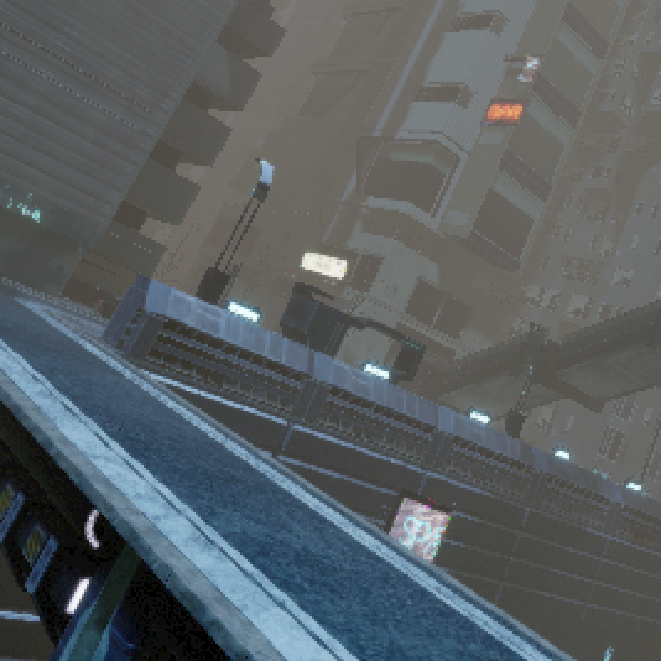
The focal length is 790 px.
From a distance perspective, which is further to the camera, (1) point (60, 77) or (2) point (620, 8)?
(2) point (620, 8)

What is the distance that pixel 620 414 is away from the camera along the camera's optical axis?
192 feet

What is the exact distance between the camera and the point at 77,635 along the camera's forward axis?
8.97m

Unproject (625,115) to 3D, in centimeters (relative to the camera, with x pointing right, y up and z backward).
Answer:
(2526, 1826, -6281)

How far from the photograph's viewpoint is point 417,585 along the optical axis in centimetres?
1002

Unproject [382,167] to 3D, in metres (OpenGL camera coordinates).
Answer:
(3.77, 11.61, -55.06)

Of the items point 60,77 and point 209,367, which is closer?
point 209,367

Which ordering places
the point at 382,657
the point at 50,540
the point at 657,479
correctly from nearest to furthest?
1. the point at 382,657
2. the point at 50,540
3. the point at 657,479

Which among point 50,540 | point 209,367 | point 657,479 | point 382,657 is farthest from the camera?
point 657,479

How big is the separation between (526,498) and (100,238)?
1932 cm

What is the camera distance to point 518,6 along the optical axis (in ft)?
169

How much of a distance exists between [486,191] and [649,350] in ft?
62.0

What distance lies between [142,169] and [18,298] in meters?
11.3

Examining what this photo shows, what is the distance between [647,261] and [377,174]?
22.4 metres

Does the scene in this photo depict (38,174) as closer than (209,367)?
No

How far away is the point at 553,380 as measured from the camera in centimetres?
3688

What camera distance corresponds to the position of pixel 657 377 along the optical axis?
36.6m

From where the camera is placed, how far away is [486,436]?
31.2 metres

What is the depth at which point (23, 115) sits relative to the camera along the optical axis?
97.3 feet

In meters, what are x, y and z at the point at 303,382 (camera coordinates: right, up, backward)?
(-0.61, -1.36, -25.73)

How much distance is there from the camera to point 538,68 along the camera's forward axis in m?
49.9

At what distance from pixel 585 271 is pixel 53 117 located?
46495mm

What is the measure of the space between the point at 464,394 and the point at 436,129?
18.9m
